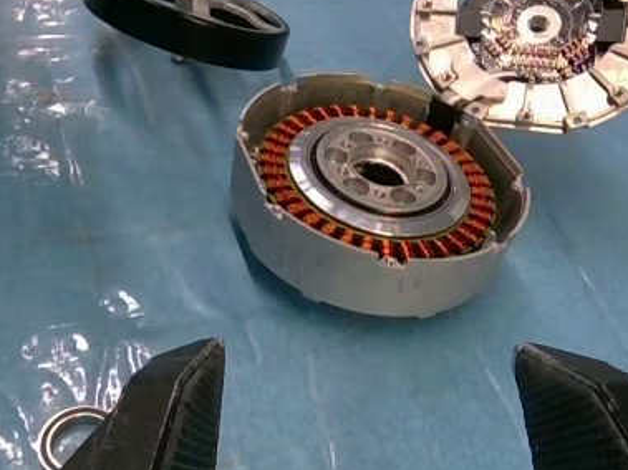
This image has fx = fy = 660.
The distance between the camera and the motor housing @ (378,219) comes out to 0.201 meters.
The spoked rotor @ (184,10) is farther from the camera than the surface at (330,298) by 0.046 meters.
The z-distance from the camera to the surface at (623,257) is 0.262 meters.
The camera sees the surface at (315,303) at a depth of 0.210 meters.
